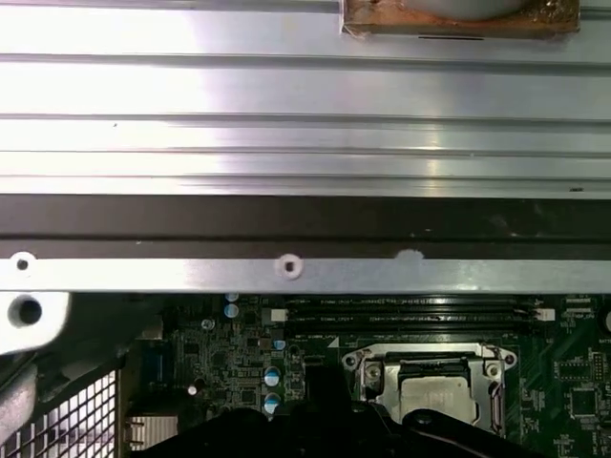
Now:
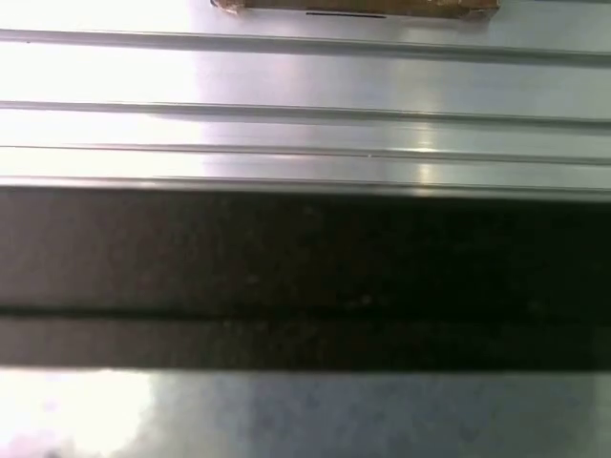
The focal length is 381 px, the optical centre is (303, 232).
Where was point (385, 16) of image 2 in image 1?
[482, 39]
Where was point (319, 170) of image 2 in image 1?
[429, 166]
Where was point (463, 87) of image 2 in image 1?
[545, 96]
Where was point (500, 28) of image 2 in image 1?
[577, 46]
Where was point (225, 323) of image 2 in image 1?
hidden
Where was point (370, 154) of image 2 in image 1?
[470, 153]
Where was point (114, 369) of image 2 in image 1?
hidden
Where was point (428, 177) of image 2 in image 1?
[515, 171]
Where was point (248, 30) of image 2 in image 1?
[373, 52]
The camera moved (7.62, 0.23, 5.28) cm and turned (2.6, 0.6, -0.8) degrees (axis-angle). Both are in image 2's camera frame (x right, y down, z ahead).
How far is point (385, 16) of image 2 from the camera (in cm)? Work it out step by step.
In image 1: (482, 39)
Lens distortion: small
With the camera's turn undone = (482, 39) rotated by (-2.6, -0.6, 0.8) degrees = (476, 64)
Parallax in x = 476 - 385 = 91 px
Pixels from centre = 476 - 303 = 173 px
Depth = (focal length * move right - pixels from centre * move ahead) / parallax = (381 * 7.62 - 173 * 5.28) / 91 = (2903.22 - 913.44) / 91 = 1989.78 / 91 = 21.9 cm
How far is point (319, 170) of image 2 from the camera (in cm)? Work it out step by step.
In image 1: (429, 166)
Lens distortion: small
With the camera's turn undone = (429, 166) rotated by (-2.6, -0.6, 0.8) degrees = (425, 186)
Parallax in x = 425 - 319 = 106 px
Pixels from centre = 425 - 303 = 122 px
Depth = (focal length * move right - pixels from centre * move ahead) / parallax = (381 * 7.62 - 122 * 5.28) / 106 = (2903.22 - 644.16) / 106 = 2259.06 / 106 = 21.3 cm
